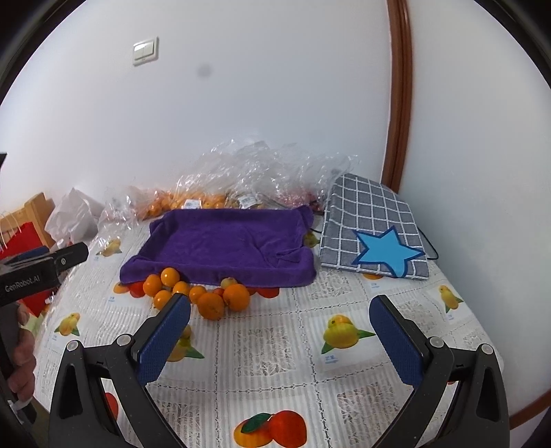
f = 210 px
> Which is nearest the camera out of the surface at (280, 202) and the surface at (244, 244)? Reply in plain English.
Of the surface at (280, 202) and the surface at (244, 244), the one in front from the camera's view is the surface at (244, 244).
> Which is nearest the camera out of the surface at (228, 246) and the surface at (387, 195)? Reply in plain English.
Of the surface at (228, 246) and the surface at (387, 195), the one in front from the camera's view is the surface at (228, 246).
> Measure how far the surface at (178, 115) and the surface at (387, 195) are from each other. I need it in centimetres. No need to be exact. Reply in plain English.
distance from the surface at (178, 115) to the surface at (387, 195) is roughly 65 cm
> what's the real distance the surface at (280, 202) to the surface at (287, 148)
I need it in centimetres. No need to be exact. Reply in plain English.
The surface at (287, 148) lies at a distance from the surface at (280, 202) of about 15 cm.
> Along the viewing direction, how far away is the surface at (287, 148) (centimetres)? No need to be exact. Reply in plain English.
The depth of the surface at (287, 148) is 45 cm.
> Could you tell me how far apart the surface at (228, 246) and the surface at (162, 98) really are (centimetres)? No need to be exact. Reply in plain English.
The segment joining the surface at (228, 246) and the surface at (162, 98) has a length of 50 cm.
